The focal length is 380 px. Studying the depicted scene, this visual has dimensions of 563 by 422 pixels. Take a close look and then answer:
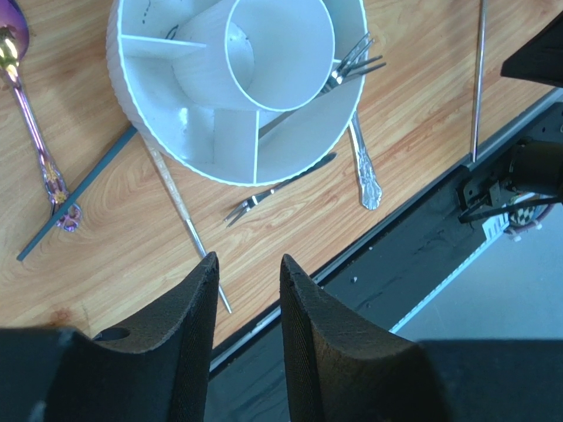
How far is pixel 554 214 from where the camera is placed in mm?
590

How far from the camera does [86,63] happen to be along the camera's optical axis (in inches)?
9.69

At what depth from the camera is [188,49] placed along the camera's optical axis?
19.8 cm

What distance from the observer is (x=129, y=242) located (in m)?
0.291

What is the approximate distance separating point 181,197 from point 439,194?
304 mm

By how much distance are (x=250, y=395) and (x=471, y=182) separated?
1.145 ft

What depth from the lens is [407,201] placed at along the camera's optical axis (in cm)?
44.6

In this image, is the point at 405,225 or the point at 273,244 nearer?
the point at 273,244

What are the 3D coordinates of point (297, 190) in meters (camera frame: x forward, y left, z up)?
(0.358, -0.013, 0.019)

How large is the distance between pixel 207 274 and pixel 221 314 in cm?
25.0

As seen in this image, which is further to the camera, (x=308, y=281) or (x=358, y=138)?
(x=358, y=138)

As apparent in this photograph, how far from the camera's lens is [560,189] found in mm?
433

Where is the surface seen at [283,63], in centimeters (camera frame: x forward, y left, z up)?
(24.3, -0.1, 9.4)

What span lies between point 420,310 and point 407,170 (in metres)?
0.186

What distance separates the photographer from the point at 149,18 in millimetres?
234

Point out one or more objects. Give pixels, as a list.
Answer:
- white partitioned holder (123, 97)

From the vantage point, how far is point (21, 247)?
0.833 ft

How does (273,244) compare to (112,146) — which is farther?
(273,244)
